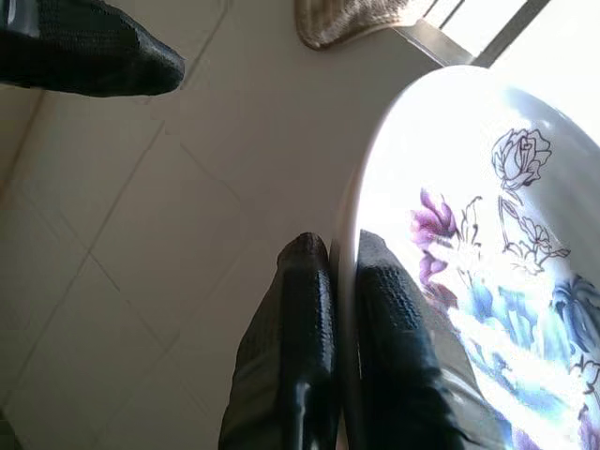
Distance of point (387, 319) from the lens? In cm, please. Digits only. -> 6.2
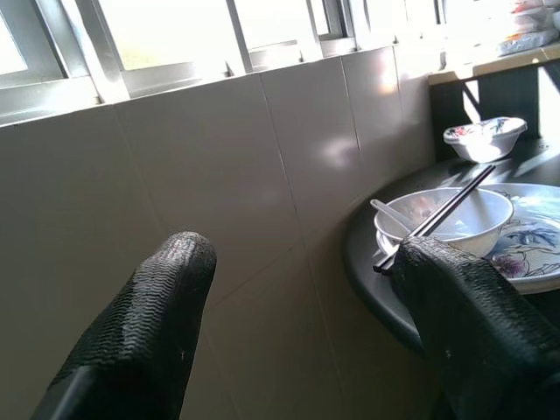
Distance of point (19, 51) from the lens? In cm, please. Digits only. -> 34.6
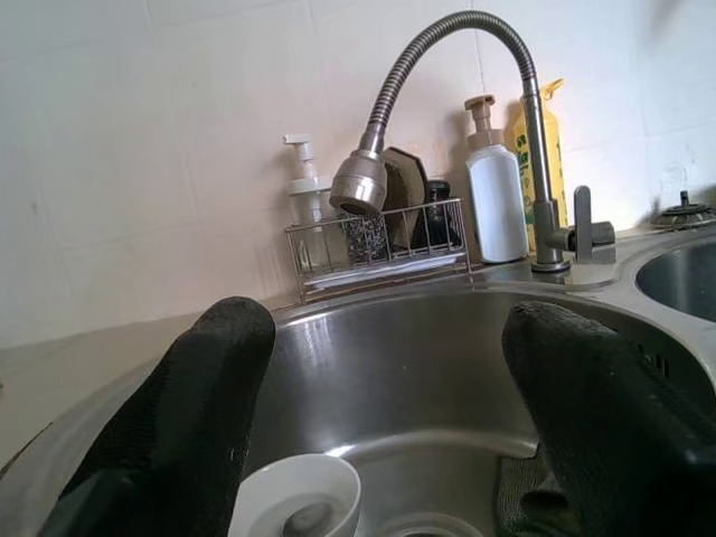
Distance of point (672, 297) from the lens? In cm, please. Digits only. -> 44.3
